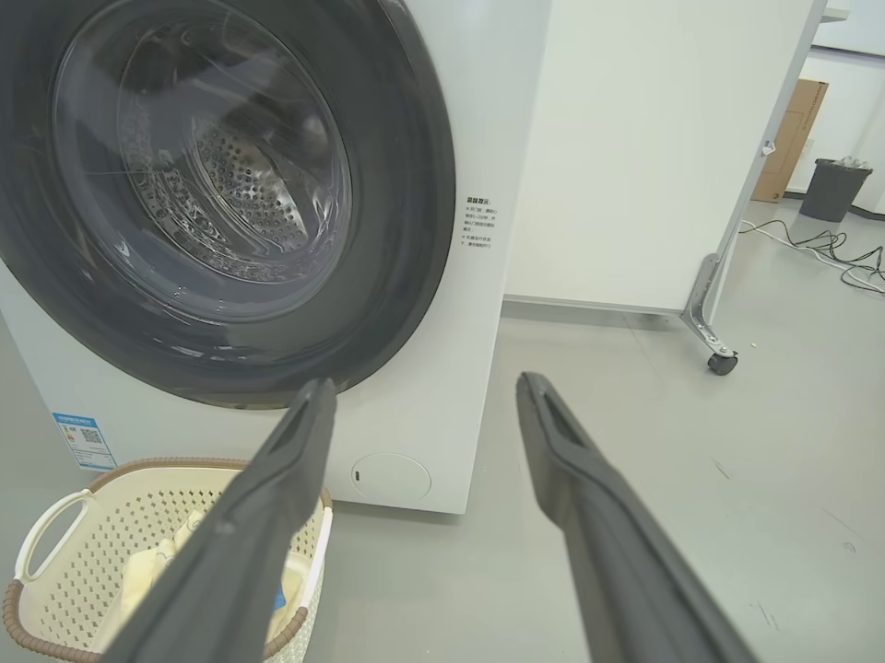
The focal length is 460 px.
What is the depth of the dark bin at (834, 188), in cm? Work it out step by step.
True size: about 23.1 cm
Edge pixels: (811, 181), (855, 195)
Size in pixels = sqrt((855 - 811)^2 + (195 - 181)^2) = 46 px
Depth = focal length * true size / size in pixels = 460 * 23.1 / 46 = 231.0 cm
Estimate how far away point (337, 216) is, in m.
0.447
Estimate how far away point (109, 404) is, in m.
0.592
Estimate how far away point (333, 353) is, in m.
0.472
